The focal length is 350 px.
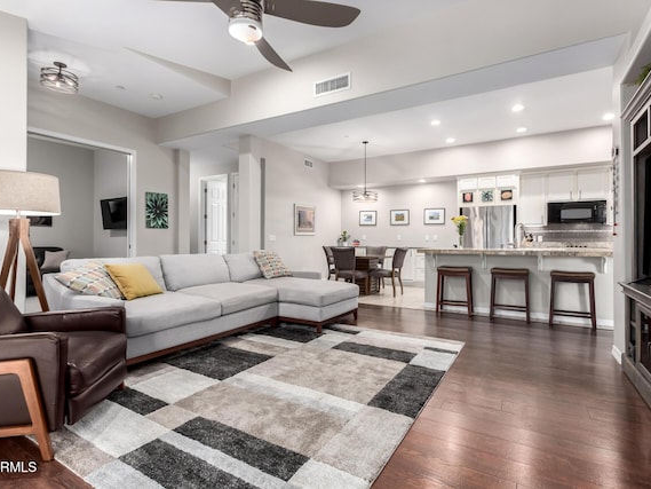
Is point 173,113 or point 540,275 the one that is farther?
point 173,113

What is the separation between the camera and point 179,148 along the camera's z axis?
20.2 ft

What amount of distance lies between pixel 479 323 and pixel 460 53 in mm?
3041

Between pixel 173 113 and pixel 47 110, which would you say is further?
pixel 173 113

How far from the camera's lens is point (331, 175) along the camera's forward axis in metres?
8.74

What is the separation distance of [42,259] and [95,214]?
116 cm

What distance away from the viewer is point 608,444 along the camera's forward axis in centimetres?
179

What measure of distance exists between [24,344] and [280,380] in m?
1.50

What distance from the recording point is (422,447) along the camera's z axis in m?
1.75

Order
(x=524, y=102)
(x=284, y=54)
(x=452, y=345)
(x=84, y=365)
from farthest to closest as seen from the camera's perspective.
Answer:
(x=524, y=102) → (x=284, y=54) → (x=452, y=345) → (x=84, y=365)

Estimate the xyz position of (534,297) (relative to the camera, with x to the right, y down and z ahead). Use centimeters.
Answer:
(275, 69, 468)

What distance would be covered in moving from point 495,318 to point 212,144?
5.14 m

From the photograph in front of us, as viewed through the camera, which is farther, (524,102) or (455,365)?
(524,102)

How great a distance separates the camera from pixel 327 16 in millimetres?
2385

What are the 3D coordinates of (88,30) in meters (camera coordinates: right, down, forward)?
(-2.32, -2.10, 3.44)

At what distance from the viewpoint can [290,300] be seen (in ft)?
13.0

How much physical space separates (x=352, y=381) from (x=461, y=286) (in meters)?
3.21

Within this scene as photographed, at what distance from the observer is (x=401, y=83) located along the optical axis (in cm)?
361

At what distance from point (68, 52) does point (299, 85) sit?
2.52 meters

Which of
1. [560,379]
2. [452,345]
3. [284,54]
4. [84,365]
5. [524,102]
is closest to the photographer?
[84,365]

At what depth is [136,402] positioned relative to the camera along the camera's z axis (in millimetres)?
2158

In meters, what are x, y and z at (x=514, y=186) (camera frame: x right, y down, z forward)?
(3.65, -1.13, 6.87)

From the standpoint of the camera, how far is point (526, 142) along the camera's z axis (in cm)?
654
